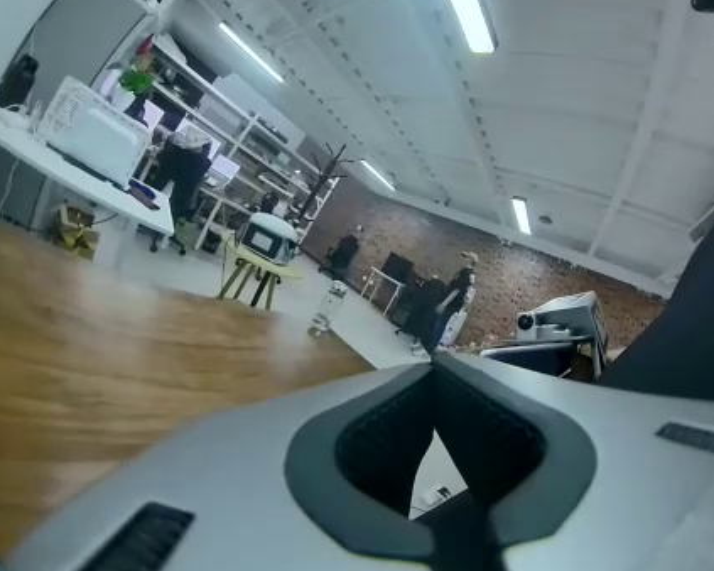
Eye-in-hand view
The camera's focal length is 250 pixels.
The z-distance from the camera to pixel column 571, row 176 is 2.0 m.
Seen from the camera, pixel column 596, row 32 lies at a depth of 0.6 m.
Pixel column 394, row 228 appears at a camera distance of 5.4 m.
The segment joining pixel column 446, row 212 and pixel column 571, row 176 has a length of 2.9 m.
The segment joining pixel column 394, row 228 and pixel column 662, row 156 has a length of 4.8 m.
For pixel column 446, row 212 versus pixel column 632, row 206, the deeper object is pixel column 446, row 212.
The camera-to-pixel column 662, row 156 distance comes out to 1.0 m.
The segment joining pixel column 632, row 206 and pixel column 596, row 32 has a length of 2.2 m.
